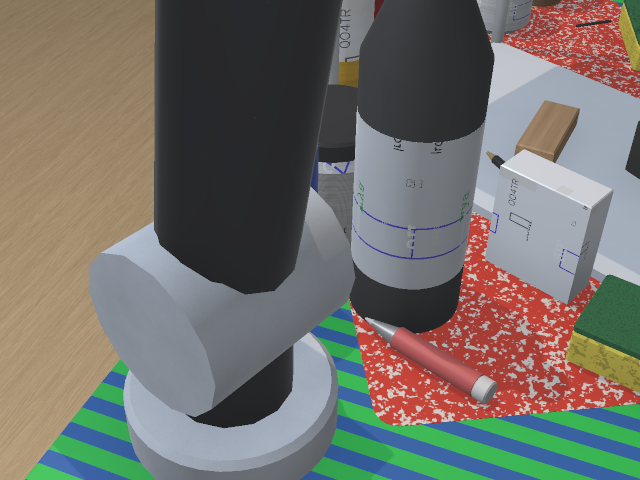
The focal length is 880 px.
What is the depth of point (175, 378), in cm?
43.4
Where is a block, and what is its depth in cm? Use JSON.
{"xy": [549, 130], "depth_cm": 73.6}
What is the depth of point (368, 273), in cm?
56.7
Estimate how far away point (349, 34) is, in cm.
78.1
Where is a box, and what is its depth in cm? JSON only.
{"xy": [547, 224], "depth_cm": 58.7}
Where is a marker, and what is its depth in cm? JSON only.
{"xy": [437, 361], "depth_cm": 54.7}
